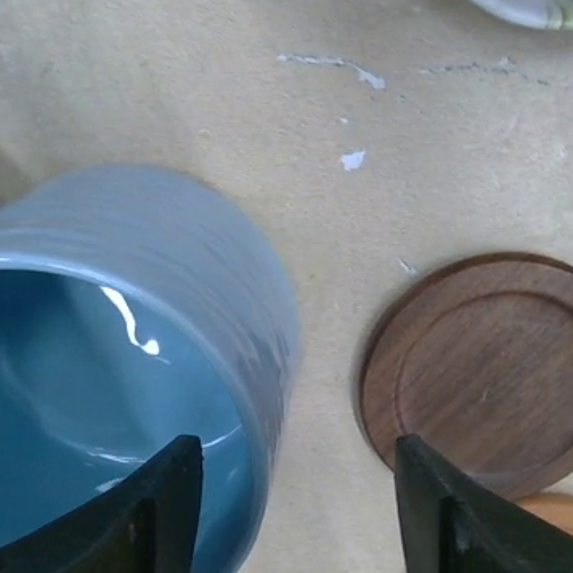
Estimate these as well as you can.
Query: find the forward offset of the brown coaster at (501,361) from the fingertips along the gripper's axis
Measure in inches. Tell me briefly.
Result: 2.0 inches forward.
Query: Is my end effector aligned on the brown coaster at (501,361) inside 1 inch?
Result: no
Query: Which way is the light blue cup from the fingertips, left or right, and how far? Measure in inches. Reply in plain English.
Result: Roughly 2.6 inches to the left for the light blue cup.
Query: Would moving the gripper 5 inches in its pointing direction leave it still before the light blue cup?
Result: no
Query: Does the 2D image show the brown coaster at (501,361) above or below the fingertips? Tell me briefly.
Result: The brown coaster at (501,361) appears above the fingertips in the 2D image.
